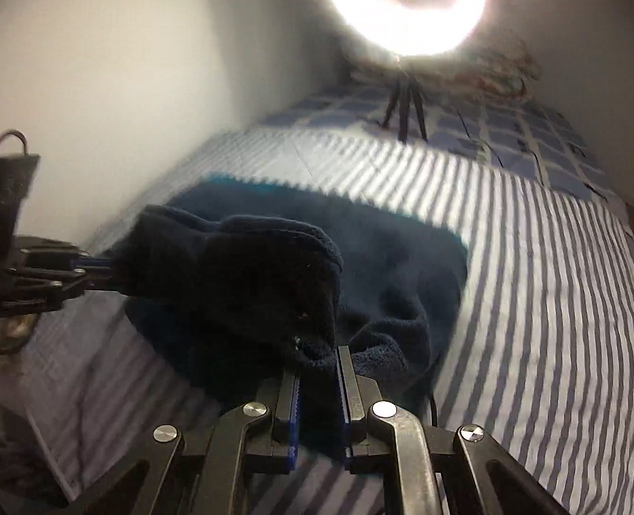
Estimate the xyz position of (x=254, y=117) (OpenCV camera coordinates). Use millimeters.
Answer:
(-182, -419, 780)

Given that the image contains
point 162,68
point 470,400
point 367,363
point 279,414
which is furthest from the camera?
point 162,68

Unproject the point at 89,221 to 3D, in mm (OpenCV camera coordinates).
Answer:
(-467, -82, 459)

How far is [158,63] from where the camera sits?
471 mm

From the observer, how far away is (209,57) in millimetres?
570

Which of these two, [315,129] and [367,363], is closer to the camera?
[367,363]

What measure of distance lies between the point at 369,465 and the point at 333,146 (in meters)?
0.570

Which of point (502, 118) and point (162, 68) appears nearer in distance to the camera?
point (162, 68)

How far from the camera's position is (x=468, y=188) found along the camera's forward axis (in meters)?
0.422

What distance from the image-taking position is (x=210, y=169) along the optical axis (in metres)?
0.550

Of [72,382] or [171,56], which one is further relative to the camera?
[171,56]

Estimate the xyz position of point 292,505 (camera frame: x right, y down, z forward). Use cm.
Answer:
(-1.8, 19.6, 16.6)

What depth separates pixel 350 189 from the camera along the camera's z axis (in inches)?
17.13

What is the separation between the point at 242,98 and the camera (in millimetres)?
717

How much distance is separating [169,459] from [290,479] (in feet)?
0.603

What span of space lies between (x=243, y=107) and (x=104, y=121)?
0.409m

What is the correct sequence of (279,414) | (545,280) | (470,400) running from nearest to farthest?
1. (279,414)
2. (470,400)
3. (545,280)

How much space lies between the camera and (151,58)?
1.473ft

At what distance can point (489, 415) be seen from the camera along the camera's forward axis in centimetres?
19.5

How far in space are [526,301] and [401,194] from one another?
0.780ft

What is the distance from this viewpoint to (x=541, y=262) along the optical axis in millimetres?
303

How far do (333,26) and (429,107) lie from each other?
0.524 metres

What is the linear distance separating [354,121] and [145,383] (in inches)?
27.09
